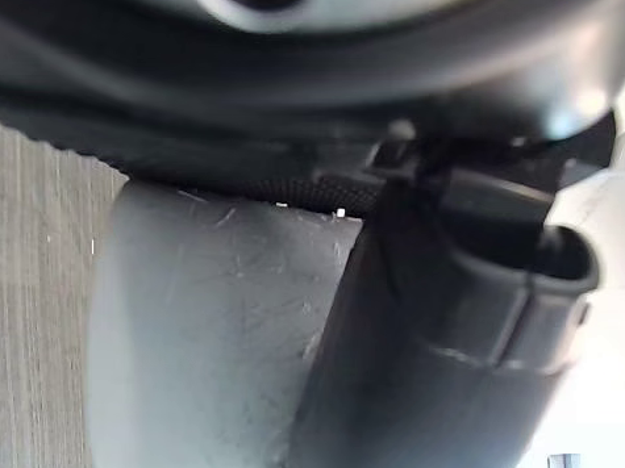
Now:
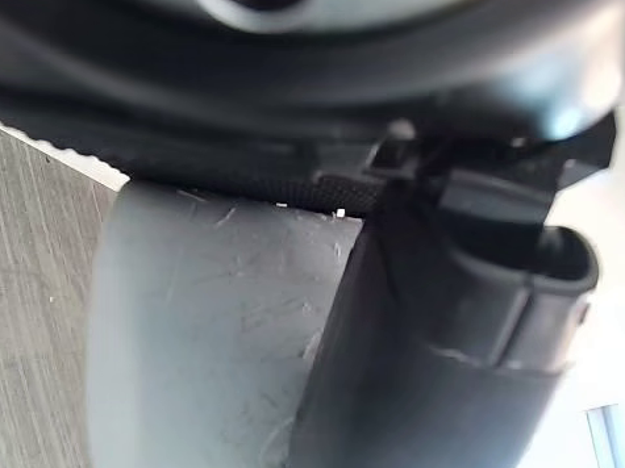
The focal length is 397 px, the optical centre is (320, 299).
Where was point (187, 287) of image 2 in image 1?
moved
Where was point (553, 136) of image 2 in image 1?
on the gripper
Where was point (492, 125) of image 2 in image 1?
on the gripper
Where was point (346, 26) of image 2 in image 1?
on the gripper
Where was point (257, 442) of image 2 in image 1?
moved
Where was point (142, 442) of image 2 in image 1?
moved
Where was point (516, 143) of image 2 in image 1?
on the gripper
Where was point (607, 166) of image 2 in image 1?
on the gripper
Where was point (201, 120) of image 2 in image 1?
on the gripper
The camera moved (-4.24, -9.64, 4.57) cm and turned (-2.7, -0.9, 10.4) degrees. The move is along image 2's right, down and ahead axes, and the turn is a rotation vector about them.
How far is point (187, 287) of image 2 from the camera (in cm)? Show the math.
Match in image 1: it moved, so can't triangulate
Depth ≈ 9.5 cm
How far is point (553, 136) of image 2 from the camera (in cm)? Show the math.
Match in image 1: it moves with the camera, so can't triangulate
Depth ≈ 5.2 cm
